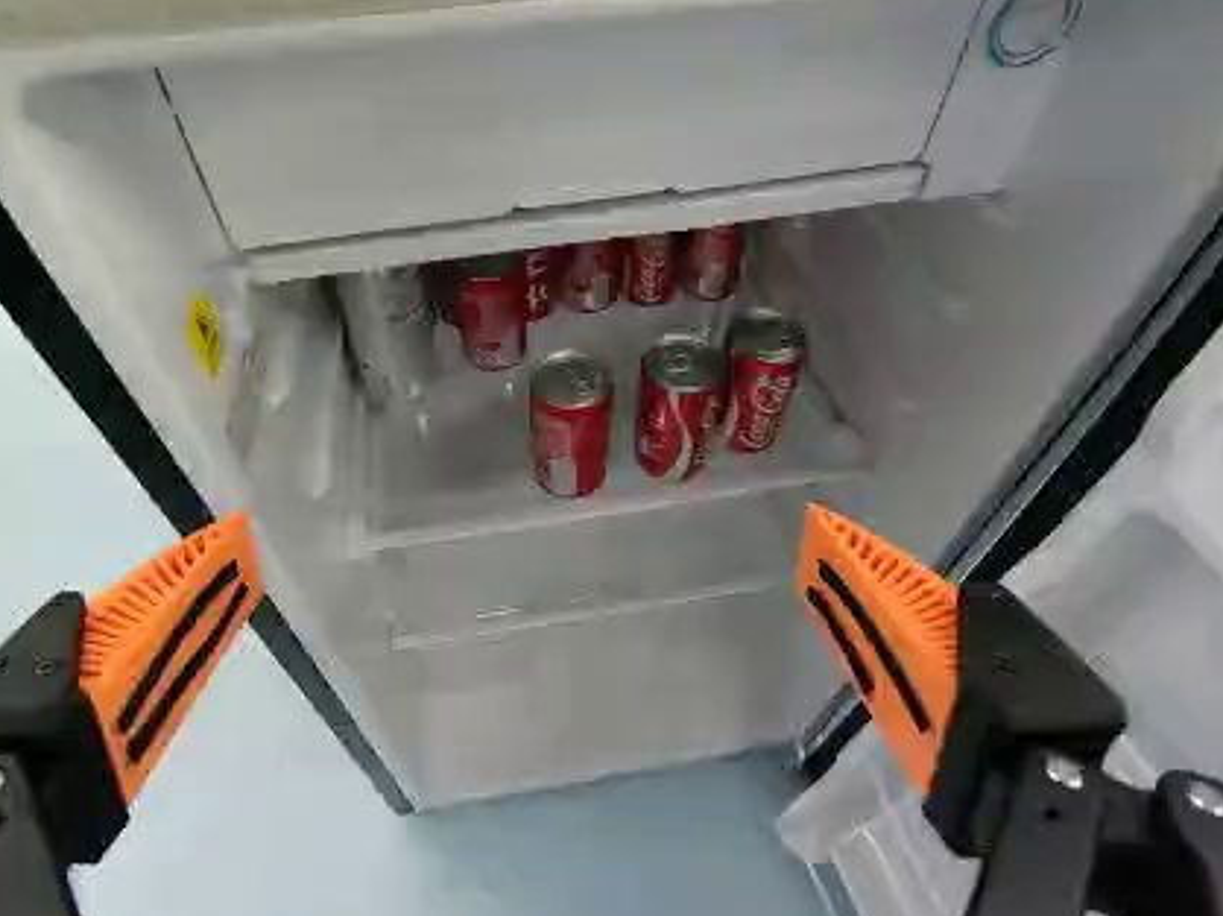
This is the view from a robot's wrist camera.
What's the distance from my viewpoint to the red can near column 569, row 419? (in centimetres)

45.6cm.

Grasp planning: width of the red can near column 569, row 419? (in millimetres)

51mm.

